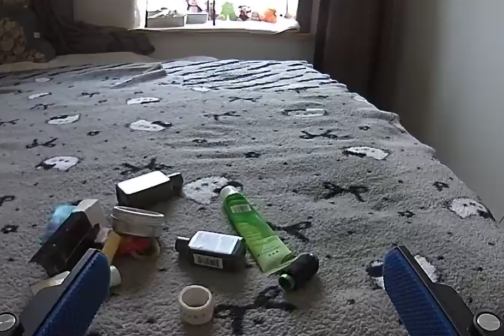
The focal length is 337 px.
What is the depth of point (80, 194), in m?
0.500
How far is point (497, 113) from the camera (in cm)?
108.3
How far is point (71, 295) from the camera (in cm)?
8.4
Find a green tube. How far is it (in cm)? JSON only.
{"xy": [253, 231], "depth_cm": 42.9}
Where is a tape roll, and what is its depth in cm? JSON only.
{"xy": [195, 305], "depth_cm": 31.6}
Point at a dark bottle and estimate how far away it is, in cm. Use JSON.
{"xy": [214, 249], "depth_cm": 36.9}
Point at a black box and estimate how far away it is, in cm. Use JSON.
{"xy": [148, 189], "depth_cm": 47.8}
